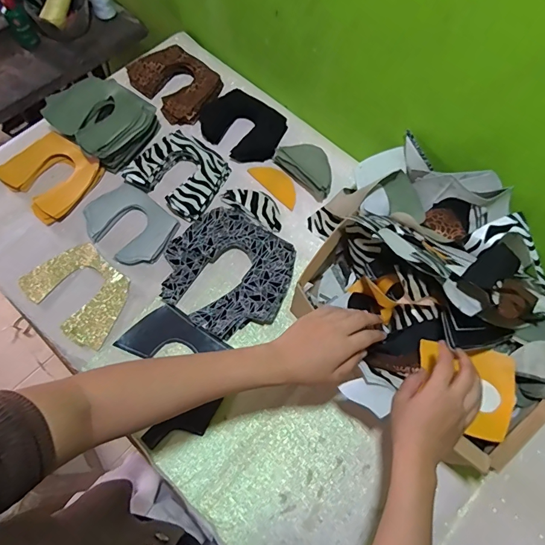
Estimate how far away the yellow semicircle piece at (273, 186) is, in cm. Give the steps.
Edges: (248, 168), (293, 209)
True size ≈ 11.1 cm
Size in pixels = sqrt((293 - 248)^2 + (209 - 168)^2) = 61 px
Focal length ≈ 400 px
Distance from the camera = focal length * true size / size in pixels = 400 * 11.1 / 61 = 72.8 cm
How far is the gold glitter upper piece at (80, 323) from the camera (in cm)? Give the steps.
Edges: (22, 275), (98, 350)
True size ≈ 17.0 cm
Size in pixels = sqrt((98 - 22)^2 + (350 - 275)^2) = 107 px
Distance from the camera = focal length * true size / size in pixels = 400 * 17.0 / 107 = 63.6 cm
